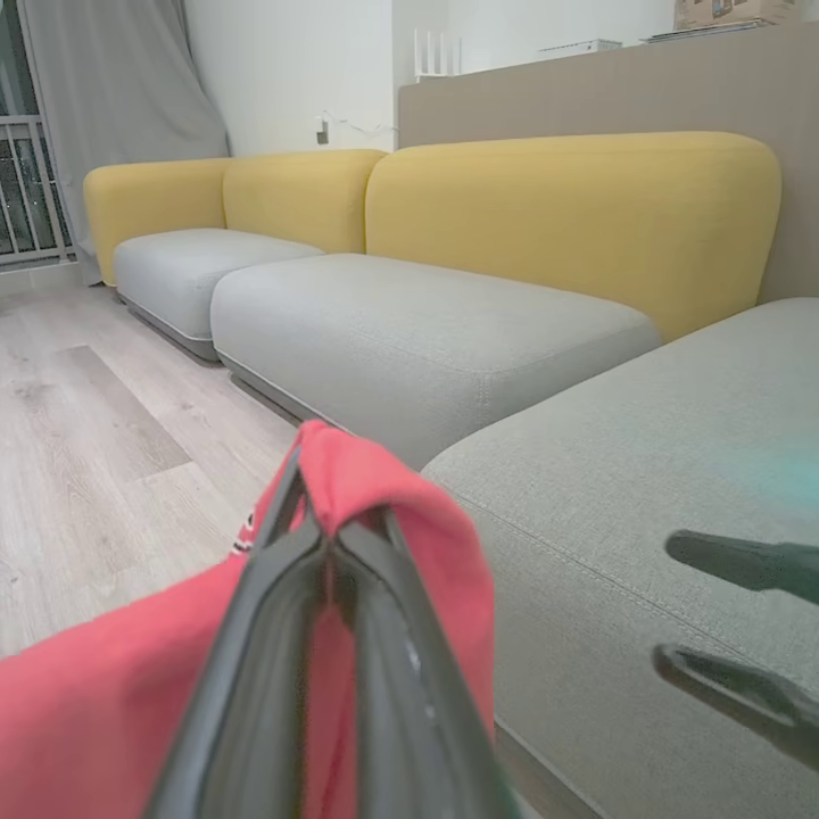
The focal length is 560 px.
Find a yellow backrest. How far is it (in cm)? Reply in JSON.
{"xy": [623, 217], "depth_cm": 123.0}
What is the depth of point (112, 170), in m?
2.847
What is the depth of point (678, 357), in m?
0.856
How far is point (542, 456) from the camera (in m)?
0.615
